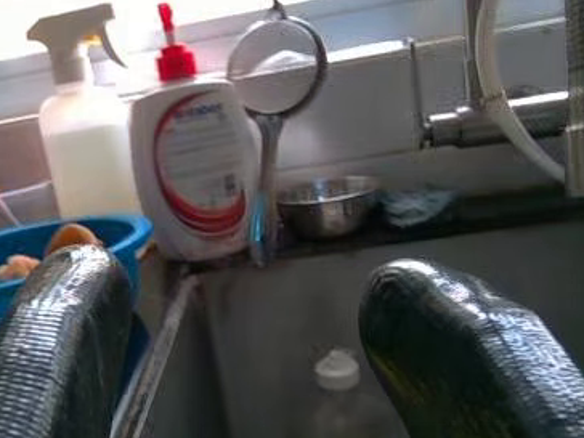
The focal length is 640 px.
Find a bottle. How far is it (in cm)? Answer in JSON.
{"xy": [193, 143], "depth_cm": 47.3}
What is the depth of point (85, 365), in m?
0.071
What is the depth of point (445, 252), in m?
0.472
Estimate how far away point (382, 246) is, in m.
0.476
